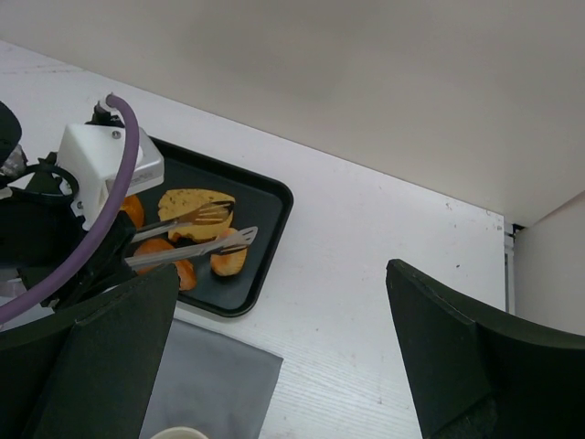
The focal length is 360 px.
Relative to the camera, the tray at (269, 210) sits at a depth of 59.3 centimeters.
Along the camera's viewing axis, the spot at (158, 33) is 57.0 centimeters out.
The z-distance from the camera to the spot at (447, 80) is 49.0 centimeters.
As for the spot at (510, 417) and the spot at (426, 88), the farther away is the spot at (426, 88).
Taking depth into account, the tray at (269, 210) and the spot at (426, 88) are 29.8 centimeters apart.
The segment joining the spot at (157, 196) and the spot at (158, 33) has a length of 25.9 centimeters.
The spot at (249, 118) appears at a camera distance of 66.3 centimeters.
